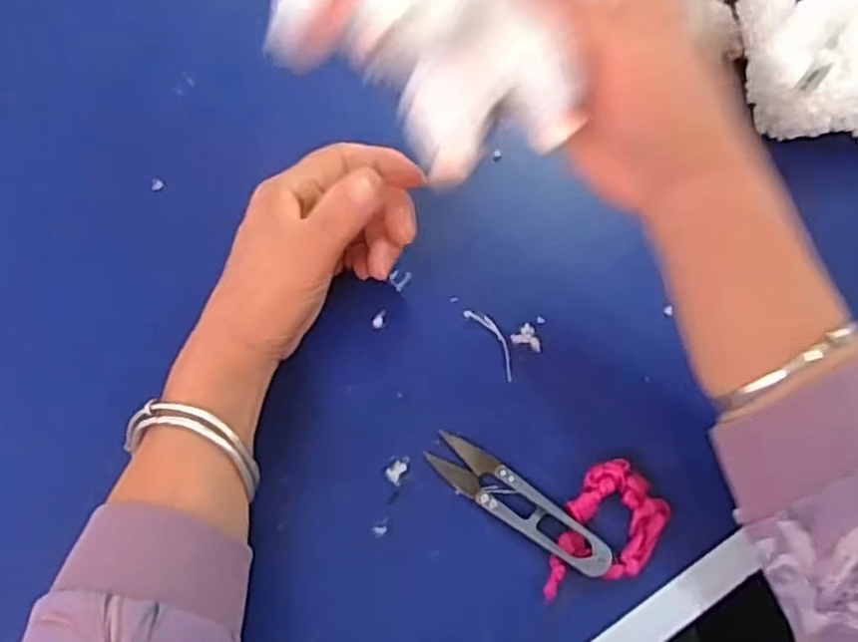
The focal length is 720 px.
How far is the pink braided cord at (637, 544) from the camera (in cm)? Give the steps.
Opposite edges: (619, 458), (549, 601)
Real size ≈ 7.7 cm
Apparent size = sqrt((619 - 549)^2 + (601 - 458)^2) = 159 px
Distance = focal length * real size / apparent size = 720 * 7.7 / 159 = 34.9 cm
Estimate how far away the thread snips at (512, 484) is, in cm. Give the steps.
Opposite edges: (426, 452), (603, 575)
Real size ≈ 10.9 cm
Apparent size = sqrt((603 - 426)^2 + (575 - 452)^2) = 216 px
Distance = focal length * real size / apparent size = 720 * 10.9 / 216 = 36.3 cm
